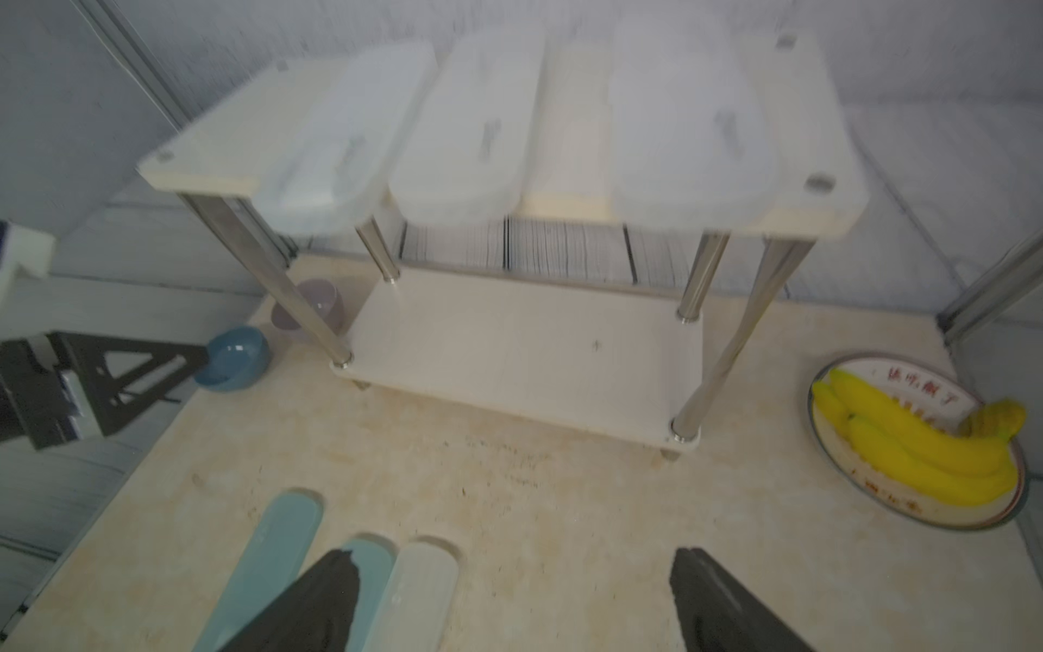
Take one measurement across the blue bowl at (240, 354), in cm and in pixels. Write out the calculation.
Actual span ≈ 12.1 cm
Edges: (223, 391), (249, 326)
Span in the image = √((249 - 223)² + (391 - 326)²) = 70 px
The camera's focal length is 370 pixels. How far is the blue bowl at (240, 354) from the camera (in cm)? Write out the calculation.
Distance from the camera = focal length · actual span / span in the image = 370 · 12.1 / 70 = 64.0 cm
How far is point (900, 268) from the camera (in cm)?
48.8
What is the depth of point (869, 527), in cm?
38.7
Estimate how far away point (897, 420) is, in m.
0.375
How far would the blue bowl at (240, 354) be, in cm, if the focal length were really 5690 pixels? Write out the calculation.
Distance from the camera = focal length · actual span / span in the image = 5690 · 12.1 / 70 = 983.6 cm
